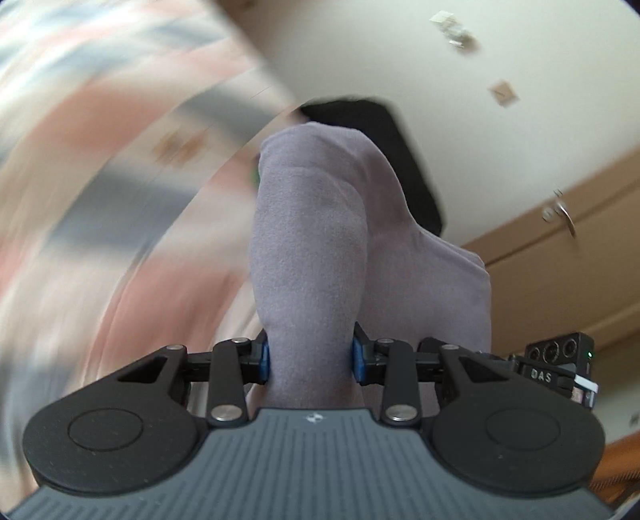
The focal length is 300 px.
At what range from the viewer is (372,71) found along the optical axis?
1.220m

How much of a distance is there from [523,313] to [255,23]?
7.180ft

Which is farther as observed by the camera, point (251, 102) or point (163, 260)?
point (251, 102)

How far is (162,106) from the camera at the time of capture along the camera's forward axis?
0.365 metres

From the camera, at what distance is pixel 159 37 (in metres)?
0.425

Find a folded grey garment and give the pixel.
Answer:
[316,248]

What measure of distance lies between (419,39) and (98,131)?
1330mm

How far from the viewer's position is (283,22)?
1325 mm

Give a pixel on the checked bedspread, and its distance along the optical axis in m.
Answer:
(120, 160), 0.312 m

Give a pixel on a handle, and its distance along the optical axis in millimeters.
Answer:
(559, 212), 875 millimeters

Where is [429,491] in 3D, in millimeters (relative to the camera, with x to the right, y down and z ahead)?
(20, 42, 37)

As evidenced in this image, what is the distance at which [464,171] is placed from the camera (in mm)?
1184

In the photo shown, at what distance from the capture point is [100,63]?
0.970ft

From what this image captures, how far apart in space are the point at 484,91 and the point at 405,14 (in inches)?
20.25

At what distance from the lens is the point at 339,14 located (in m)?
1.153

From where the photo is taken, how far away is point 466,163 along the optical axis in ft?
3.814

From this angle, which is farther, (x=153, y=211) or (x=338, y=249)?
(x=153, y=211)

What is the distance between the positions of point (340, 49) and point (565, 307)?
163.9 cm

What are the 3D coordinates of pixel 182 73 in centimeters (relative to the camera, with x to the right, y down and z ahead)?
(-22.8, -31.2, 40.9)

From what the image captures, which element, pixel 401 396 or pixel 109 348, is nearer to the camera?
pixel 401 396
